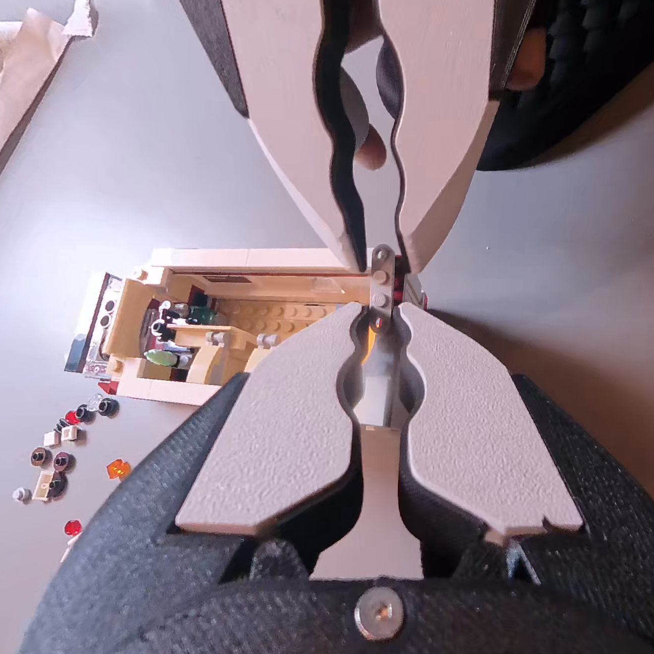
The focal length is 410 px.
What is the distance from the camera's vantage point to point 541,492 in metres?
0.063

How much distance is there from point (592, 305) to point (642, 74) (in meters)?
0.130

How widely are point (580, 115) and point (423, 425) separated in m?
0.205

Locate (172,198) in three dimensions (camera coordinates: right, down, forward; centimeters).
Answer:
(-10.2, -8.6, 29.8)

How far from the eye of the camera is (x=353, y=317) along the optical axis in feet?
0.382

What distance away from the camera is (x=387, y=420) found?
13.5cm

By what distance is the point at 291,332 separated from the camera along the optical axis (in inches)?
7.95

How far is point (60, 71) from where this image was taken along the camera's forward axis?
389mm

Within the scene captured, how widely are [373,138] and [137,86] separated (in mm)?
275

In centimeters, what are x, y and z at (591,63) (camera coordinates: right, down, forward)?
(13.2, -13.0, 18.6)

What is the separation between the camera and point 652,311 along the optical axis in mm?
164

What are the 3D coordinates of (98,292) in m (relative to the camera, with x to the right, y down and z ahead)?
(-0.103, -0.015, 0.207)

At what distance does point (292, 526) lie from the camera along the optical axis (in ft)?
0.217

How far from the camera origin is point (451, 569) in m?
0.168

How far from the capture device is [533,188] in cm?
20.0

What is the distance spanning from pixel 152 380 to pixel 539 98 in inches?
8.75
